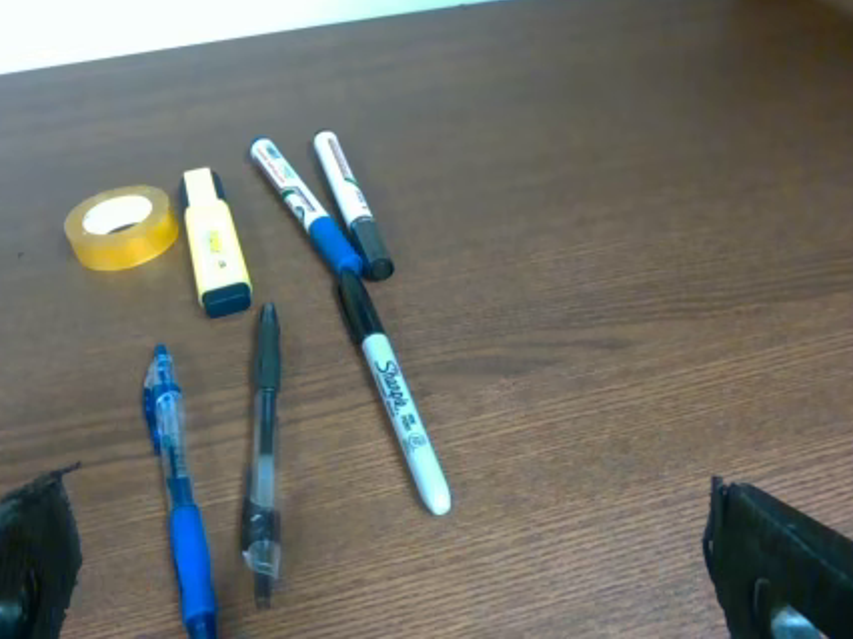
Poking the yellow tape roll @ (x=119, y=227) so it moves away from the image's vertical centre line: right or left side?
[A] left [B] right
B
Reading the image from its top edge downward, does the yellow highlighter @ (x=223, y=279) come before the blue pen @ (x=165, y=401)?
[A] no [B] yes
B
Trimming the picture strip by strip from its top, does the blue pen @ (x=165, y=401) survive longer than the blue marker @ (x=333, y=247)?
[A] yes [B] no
A
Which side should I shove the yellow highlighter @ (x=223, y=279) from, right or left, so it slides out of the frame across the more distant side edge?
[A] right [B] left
B
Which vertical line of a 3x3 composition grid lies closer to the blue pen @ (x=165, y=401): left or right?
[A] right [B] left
B
